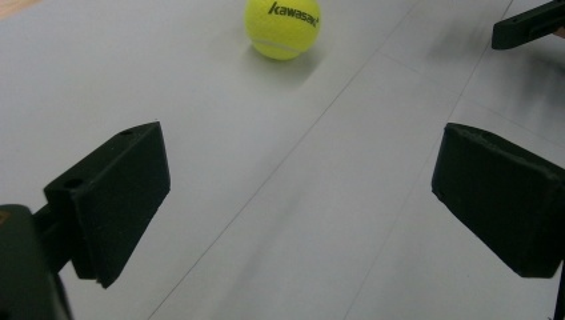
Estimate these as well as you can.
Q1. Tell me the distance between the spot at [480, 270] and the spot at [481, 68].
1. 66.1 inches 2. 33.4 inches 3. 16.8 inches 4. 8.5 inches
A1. 4

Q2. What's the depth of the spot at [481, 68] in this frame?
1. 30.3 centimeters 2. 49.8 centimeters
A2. 1

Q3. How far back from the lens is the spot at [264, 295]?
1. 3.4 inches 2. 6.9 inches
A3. 2

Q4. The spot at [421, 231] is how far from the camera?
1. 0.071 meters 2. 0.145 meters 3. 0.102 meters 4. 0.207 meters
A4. 4

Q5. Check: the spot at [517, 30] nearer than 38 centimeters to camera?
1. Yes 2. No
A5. 1

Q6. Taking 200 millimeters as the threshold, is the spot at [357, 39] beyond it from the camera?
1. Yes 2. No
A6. 1

